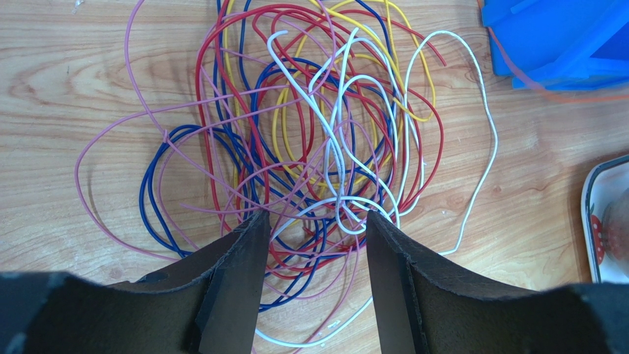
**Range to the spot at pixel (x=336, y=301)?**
0.201 m

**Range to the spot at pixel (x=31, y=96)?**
0.143 m

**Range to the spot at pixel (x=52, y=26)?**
0.148 m

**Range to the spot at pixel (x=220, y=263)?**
0.083 m

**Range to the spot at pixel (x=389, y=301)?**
0.100 m

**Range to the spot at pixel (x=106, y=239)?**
0.152 m

